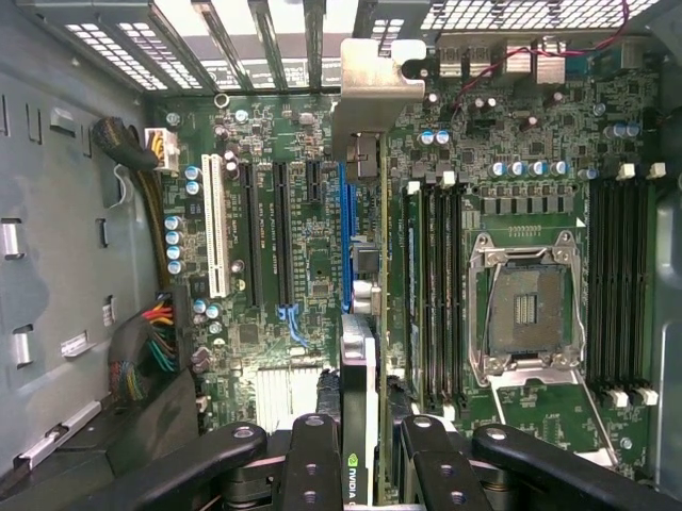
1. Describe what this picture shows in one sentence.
A gripper holds an NVIDIA graphics card edge-on over a green motherboard inside an open computer case.
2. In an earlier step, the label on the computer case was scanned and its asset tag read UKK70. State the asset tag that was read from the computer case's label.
The asset tag was UKK70.
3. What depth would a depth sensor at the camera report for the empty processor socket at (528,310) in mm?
275 mm
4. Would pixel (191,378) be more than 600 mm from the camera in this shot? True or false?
false
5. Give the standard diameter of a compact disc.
12 centimetres
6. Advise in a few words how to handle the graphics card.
Hold it by its edges, avoiding the contacts.
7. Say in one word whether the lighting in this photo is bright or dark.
Bright
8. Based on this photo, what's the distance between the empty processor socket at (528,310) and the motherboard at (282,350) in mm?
163 mm
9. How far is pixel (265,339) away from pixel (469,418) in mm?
146 mm
